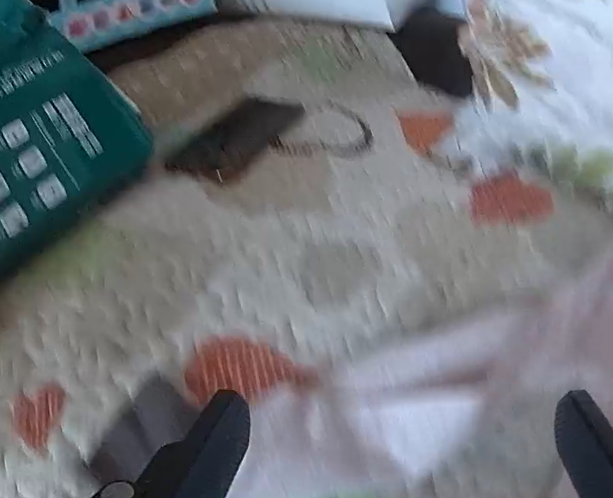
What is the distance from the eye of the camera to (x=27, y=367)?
26.3 centimetres

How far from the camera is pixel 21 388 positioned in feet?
0.823

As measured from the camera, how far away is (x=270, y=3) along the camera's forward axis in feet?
1.838

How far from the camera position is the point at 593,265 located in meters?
0.352

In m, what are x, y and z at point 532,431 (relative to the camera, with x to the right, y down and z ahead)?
(0.134, 0.112, 0.248)

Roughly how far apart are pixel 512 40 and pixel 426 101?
143mm

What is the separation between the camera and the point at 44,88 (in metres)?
0.370

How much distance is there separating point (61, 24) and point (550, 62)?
0.528 metres

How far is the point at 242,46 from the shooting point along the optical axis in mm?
544

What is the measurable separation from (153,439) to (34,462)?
8.0 cm

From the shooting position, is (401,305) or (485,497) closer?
(485,497)

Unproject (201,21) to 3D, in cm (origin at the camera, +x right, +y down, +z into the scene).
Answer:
(-14.4, -28.3, 53.8)

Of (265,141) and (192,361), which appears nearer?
(192,361)

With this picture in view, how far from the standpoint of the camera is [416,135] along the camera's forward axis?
0.485 m

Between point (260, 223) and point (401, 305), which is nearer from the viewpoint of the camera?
point (401, 305)

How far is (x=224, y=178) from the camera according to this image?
41.7cm

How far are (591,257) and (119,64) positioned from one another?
511 mm

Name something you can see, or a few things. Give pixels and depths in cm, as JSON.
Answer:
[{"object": "green box", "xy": [18, 139], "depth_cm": 34.2}, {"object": "patterned quilt", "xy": [294, 247], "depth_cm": 35.9}]
